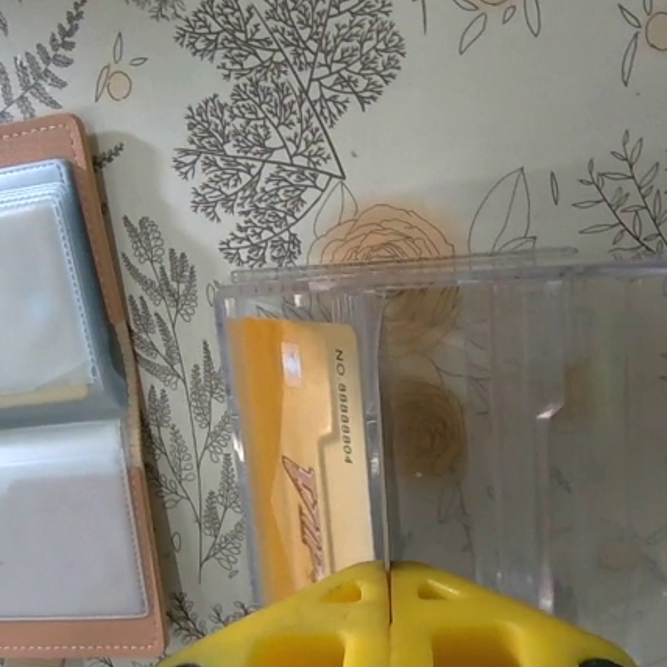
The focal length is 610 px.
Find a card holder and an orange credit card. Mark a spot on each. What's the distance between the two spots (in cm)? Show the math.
Card holder: at (19, 539), depth ≈ 18.4 cm
Orange credit card: at (295, 367), depth ≈ 13.7 cm
Difference in the image plane ≈ 10.6 cm
Depth difference = 18.4 − 13.7 = 4.7 cm
Straight-line distance = √(difference in the image plane² + depth difference²) = √(10.6² + 4.7²) = 11.6 cm
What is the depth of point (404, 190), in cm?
15.8
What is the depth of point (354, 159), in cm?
15.9
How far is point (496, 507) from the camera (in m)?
0.164
